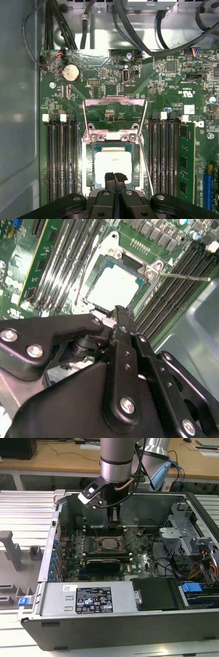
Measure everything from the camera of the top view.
Along the camera's viewing axis, the cpu cover seen at (115, 101) is 21.4 cm out.
A straight line from point (141, 159) to the cpu cover seen at (115, 101) would be 7.7 cm long.
From the viewpoint of this photo, point (115, 160) is 21.5 cm away.
